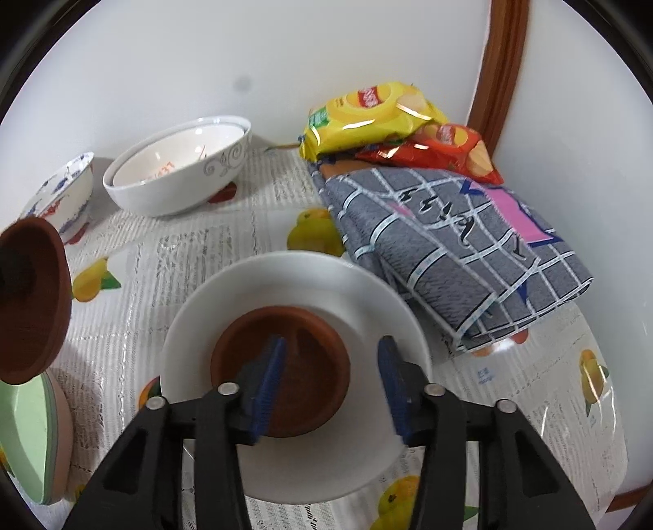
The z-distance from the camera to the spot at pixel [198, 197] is 8.7 in.
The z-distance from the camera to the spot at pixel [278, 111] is 12.7 in.
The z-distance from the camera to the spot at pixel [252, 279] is 5.2 in.
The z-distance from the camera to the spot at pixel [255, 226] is 8.8 in.
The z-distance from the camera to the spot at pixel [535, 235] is 8.3 in.
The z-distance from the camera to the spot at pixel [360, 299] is 5.3 in.
